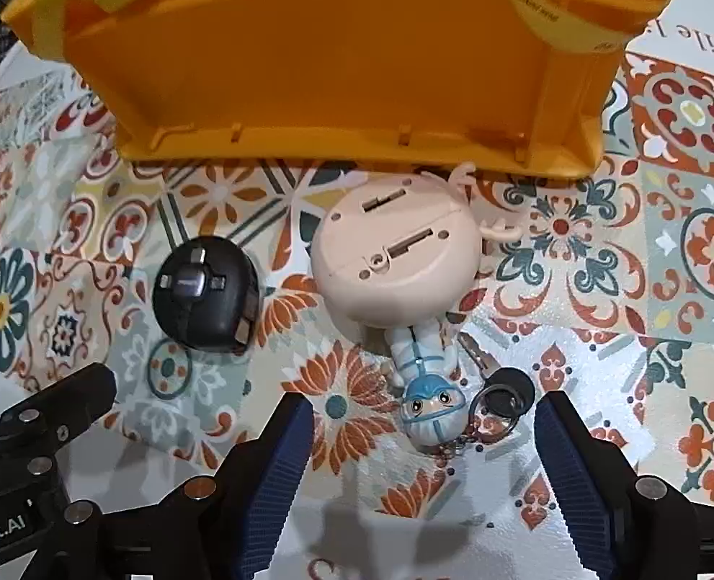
Question: Compare the depth of the orange storage bin at column 344, row 59 and pixel column 253, row 385; which is closer to the camera?
Answer: The orange storage bin at column 344, row 59

Question: i need the depth for the small blue-and-white figure keychain at column 427, row 383
In inches, please.
Answer: 6.4 in

Question: What's the range from the camera to the peach round toy at column 395, row 261 (inches)?
Answer: 6.6 in

